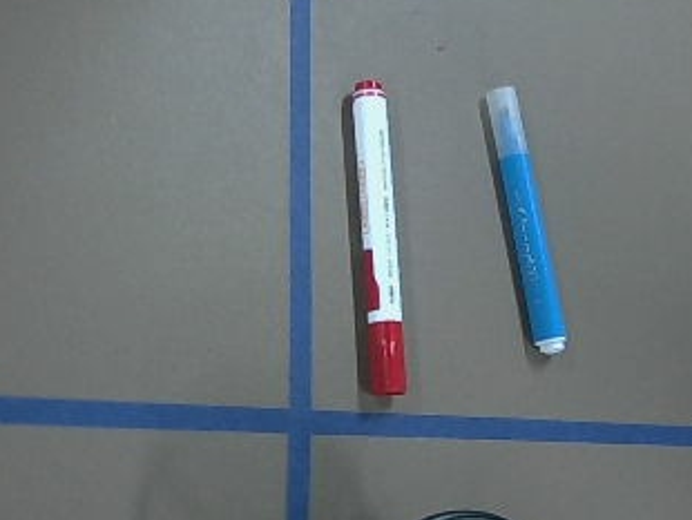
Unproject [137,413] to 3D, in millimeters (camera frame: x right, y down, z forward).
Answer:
(-79, 58, 406)

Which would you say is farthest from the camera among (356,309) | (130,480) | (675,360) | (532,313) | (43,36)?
(675,360)

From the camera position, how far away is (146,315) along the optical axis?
0.42 metres

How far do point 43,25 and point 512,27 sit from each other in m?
0.23

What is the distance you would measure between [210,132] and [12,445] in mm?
148

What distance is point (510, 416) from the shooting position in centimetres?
47.5

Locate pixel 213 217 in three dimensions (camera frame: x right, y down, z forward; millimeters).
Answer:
(-55, -18, 438)

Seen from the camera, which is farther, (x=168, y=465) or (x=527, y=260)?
(x=527, y=260)

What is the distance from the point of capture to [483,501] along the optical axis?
45.9cm

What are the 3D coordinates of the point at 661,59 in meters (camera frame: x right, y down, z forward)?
(0.180, -0.114, 0.573)

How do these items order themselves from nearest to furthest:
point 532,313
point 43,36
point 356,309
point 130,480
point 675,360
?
1. point 130,480
2. point 43,36
3. point 356,309
4. point 532,313
5. point 675,360

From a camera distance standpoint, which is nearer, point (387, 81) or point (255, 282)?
point (255, 282)

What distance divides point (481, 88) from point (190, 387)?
0.21 meters

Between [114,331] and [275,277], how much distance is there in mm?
70

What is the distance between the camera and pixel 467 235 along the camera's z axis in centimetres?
48.9

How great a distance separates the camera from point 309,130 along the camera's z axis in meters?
0.47

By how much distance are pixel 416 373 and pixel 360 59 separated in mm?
150

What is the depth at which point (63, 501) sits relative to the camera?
1.272 ft

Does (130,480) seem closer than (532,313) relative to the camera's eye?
Yes

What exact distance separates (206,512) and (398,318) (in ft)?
0.37

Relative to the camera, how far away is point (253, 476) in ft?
1.37

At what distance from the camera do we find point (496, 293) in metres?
0.49

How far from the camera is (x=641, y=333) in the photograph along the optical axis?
20.44 inches
